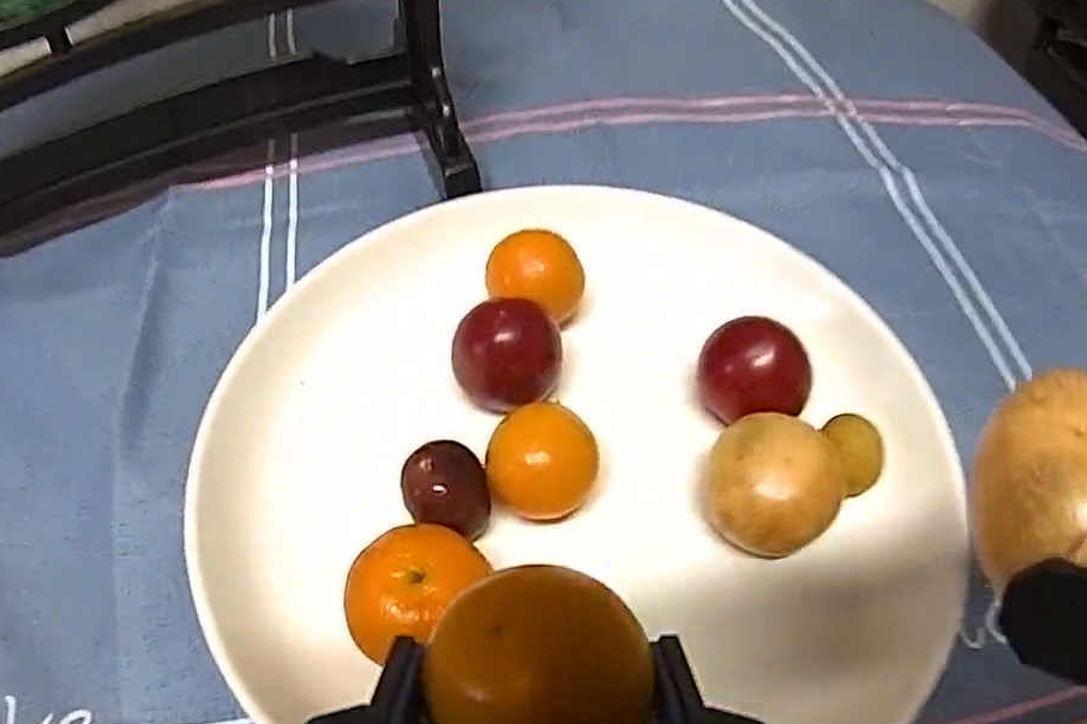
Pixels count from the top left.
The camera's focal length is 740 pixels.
distance from the plate at column 294, row 378 to the dark orange fruit at column 540, row 682? 18.9 cm
How wide does the hand have to open to take one of the plated fruits? 3.6 cm
